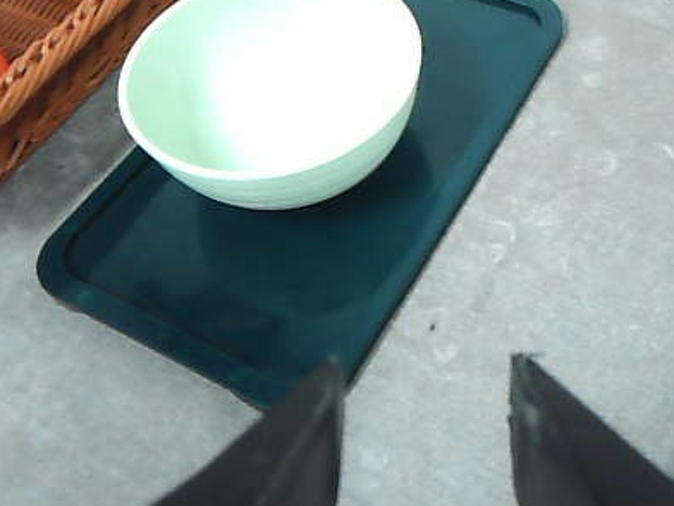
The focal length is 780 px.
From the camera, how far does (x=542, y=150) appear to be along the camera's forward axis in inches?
14.63

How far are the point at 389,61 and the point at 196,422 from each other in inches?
7.09

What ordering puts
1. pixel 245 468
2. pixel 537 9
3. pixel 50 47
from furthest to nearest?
pixel 537 9 > pixel 50 47 > pixel 245 468

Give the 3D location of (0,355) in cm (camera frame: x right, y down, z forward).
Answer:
(-14.5, 4.4, 36.3)

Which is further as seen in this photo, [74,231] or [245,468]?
[74,231]

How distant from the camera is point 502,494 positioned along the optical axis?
11.49 inches

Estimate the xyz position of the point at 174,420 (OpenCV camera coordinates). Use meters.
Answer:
(-0.065, 0.067, 0.331)

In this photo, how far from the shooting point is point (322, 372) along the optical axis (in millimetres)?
121

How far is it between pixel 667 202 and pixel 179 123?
0.23 metres

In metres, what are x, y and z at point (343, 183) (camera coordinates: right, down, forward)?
(0.002, -0.030, 0.334)

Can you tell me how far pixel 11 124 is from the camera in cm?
38.8

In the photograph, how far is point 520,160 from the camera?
37.1 centimetres

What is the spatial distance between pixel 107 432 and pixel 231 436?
2.02 inches

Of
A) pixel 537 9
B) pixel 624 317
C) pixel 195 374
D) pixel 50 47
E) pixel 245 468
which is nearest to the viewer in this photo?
pixel 245 468

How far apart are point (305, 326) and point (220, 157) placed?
9.8 centimetres

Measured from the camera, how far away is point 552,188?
359 millimetres

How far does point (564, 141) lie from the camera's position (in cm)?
37.2

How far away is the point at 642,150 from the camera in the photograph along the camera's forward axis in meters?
0.36

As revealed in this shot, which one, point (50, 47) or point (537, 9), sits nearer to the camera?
point (50, 47)

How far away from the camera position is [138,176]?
0.40m

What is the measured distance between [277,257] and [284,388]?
2.56 inches

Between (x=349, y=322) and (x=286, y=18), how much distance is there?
0.16 m

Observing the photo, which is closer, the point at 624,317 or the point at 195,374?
the point at 624,317
